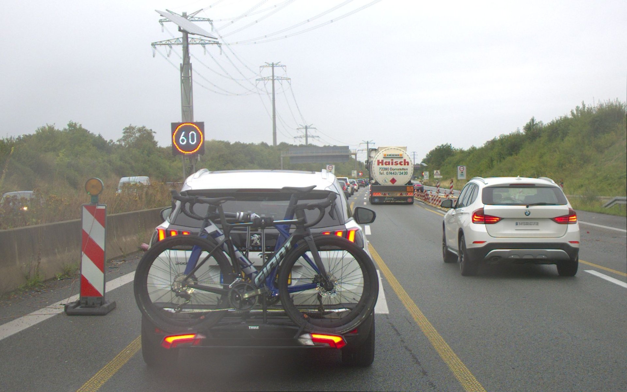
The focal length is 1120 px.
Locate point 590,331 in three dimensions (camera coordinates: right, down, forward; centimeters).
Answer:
(280, 139, 1123)

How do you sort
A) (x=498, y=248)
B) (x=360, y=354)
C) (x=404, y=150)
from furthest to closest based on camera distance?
1. (x=404, y=150)
2. (x=498, y=248)
3. (x=360, y=354)

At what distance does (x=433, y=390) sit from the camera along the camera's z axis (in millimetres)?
7931

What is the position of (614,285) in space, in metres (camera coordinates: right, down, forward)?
(4.37, 1.33, 16.13)

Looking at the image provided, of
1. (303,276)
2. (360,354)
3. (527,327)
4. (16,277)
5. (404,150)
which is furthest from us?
(404,150)

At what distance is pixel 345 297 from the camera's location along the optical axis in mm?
7655

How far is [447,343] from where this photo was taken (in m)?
10.4

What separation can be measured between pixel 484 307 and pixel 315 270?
5595 mm

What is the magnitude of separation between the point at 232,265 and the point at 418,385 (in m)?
1.60

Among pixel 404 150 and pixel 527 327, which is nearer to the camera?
pixel 527 327

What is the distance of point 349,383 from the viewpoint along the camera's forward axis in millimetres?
7449

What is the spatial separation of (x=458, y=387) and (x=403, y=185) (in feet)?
185

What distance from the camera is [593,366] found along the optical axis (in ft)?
29.9

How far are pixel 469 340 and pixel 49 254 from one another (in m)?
6.97

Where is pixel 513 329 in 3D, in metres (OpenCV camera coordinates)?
(2.04, 1.38, 11.31)

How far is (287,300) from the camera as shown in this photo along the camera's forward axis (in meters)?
7.62

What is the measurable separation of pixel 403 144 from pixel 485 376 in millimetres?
56317

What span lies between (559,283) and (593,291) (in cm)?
78

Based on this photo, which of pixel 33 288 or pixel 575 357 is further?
pixel 33 288

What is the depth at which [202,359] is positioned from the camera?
24.3 feet

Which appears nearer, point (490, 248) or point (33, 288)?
point (33, 288)

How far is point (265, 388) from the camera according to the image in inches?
301

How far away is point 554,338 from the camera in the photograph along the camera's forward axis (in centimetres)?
1082
